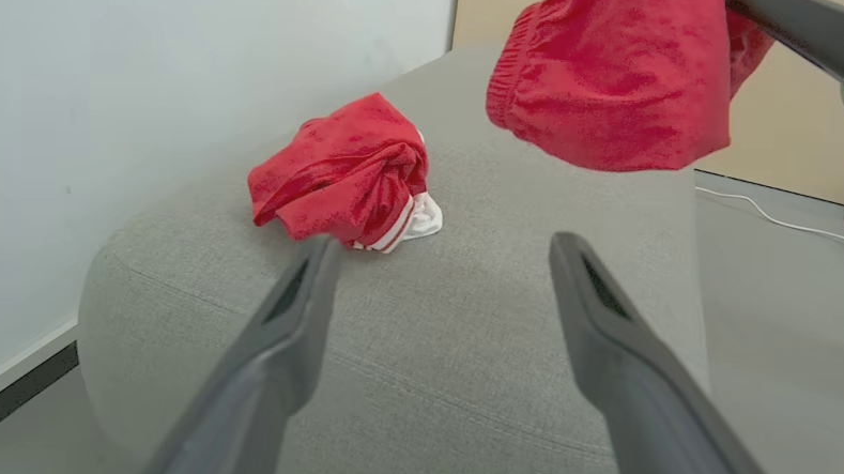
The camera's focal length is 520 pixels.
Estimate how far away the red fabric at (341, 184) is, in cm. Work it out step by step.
Actual size ≈ 13.3 cm
Edge pixels: (288, 232), (410, 123)
Apparent size = sqrt((410 - 288)^2 + (232 - 123)^2) = 164 px
Distance = focal length * actual size / apparent size = 520 * 13.3 / 164 = 42.2 cm
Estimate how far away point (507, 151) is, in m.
0.617
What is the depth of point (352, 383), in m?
0.380
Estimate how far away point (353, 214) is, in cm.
40.6
